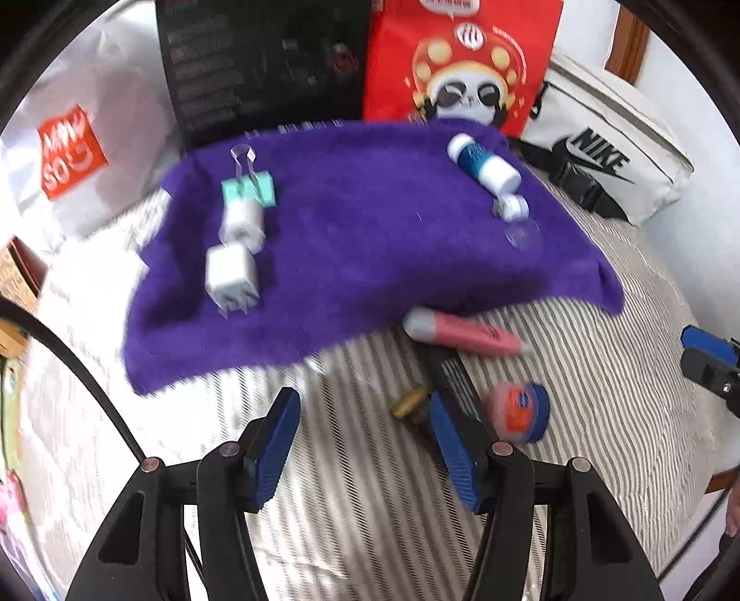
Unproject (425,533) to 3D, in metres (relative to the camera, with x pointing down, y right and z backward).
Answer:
(0.112, 0.032, -0.117)

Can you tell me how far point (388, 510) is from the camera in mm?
123

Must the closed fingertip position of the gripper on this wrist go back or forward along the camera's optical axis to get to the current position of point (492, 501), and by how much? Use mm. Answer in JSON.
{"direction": "back", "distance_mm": 71}

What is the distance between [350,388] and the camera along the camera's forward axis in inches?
6.06

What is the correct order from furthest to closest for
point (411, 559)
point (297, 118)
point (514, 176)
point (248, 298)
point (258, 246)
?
point (297, 118)
point (514, 176)
point (258, 246)
point (248, 298)
point (411, 559)

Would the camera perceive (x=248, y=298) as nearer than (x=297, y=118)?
Yes

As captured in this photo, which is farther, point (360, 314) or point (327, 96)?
point (327, 96)

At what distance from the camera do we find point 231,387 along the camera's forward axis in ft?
0.488

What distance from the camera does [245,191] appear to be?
0.200m

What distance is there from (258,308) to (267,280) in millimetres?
22

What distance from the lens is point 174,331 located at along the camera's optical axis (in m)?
0.122

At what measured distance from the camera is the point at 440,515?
0.122m

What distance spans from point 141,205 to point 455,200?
0.331 metres

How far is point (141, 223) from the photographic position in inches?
8.29

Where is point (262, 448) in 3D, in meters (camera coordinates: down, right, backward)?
(0.038, -0.031, -0.075)

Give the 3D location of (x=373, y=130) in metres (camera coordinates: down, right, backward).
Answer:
(-0.192, 0.008, -0.240)

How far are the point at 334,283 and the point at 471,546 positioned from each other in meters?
0.181

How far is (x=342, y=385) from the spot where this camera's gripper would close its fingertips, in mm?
27

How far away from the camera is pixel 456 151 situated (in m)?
0.243

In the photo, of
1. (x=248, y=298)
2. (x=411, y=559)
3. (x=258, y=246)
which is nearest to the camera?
(x=411, y=559)

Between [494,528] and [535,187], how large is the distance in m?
0.284

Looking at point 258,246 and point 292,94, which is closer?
point 258,246

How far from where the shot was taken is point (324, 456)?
0.135m

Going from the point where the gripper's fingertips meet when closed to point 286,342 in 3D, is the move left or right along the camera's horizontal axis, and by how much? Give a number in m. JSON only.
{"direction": "left", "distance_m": 0.040}

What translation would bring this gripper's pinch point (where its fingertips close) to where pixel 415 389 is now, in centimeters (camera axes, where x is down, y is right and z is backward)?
(0.2, 2.7, -1.7)

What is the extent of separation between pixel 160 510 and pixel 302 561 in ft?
0.324

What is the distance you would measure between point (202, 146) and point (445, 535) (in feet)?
1.313
